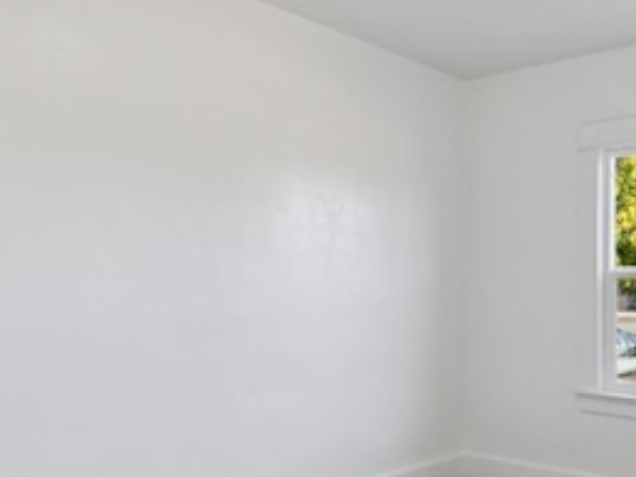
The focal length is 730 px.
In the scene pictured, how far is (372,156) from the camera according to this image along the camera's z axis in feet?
13.7

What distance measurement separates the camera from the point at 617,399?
12.3 ft

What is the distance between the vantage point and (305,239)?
385cm

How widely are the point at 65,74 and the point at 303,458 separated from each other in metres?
2.02

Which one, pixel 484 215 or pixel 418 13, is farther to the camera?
pixel 484 215

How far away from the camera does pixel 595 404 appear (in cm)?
386

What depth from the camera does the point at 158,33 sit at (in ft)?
11.1

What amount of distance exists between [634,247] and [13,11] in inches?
121

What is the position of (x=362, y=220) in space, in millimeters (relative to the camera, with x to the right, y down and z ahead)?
(263, -97, 4101)

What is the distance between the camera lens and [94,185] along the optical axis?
319cm

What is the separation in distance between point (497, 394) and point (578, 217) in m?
1.22

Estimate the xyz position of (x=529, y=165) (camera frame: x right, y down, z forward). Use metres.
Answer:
(1.27, -0.44, 4.29)

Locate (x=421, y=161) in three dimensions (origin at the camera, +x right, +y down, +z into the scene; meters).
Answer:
(0.64, -0.46, 4.43)

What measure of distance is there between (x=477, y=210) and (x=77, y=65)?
2404mm

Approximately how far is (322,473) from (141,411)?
1.05 metres

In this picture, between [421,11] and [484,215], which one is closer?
[421,11]

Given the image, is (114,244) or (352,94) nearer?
(114,244)

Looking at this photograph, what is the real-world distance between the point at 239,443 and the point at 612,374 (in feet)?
6.66

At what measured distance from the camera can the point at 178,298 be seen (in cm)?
339

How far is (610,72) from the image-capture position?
12.8 ft

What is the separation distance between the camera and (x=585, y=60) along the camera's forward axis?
159 inches
